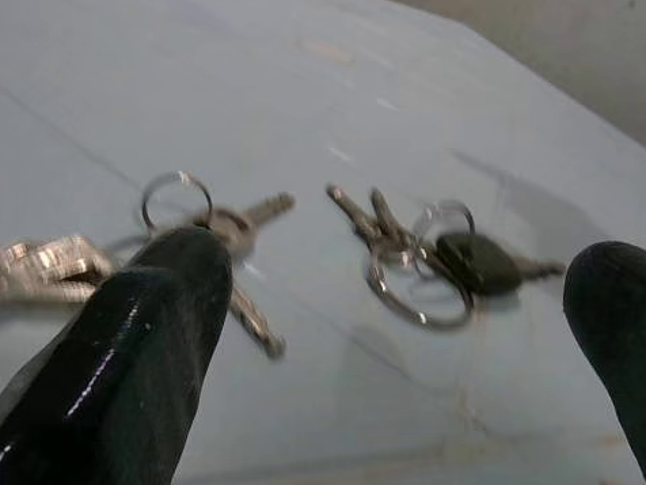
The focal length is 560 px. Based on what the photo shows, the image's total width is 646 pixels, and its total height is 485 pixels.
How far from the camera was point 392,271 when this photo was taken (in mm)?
199

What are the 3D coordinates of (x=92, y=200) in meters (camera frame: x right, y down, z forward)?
(-0.072, -0.013, 0.177)

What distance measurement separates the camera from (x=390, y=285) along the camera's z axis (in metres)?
0.192

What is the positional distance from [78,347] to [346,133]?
0.248 metres

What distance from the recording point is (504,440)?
0.150 m

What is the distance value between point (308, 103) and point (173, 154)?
0.123 m

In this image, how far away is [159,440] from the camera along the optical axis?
0.075m

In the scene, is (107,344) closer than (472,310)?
Yes

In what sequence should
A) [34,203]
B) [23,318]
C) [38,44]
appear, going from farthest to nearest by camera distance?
[38,44] → [34,203] → [23,318]

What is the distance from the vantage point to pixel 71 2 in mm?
333

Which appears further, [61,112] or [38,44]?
[38,44]

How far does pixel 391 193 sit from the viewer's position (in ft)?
0.824

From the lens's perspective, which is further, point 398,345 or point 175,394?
point 398,345

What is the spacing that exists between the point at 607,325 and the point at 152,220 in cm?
13.6

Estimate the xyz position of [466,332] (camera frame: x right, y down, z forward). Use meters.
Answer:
(0.048, 0.030, 0.184)

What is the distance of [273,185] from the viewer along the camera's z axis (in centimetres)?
22.3

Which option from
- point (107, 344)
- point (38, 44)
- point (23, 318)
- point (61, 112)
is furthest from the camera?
point (38, 44)

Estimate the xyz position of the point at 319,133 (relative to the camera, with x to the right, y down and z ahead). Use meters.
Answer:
(-0.001, -0.056, 0.286)

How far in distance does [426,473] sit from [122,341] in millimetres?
95

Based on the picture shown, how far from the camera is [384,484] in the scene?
128mm

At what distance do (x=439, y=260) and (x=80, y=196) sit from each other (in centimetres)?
12.8

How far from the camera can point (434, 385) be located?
0.523 ft

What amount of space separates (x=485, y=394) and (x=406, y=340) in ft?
0.092
